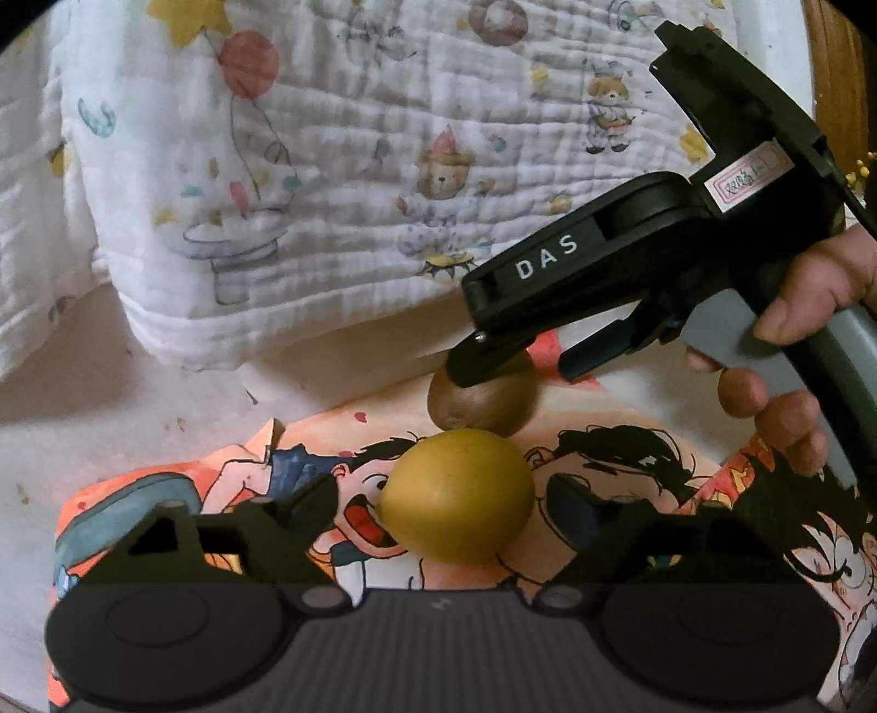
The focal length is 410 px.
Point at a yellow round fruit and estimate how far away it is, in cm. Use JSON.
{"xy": [458, 494], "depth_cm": 14.5}
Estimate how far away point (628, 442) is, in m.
0.215
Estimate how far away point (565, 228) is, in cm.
11.3
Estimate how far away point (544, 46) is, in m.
0.157
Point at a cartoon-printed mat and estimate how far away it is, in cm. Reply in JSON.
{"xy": [631, 456], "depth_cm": 20.6}
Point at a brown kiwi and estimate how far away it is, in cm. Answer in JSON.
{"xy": [483, 398], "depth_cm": 20.7}
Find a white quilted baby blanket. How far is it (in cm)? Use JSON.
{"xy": [384, 165], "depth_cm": 14.9}
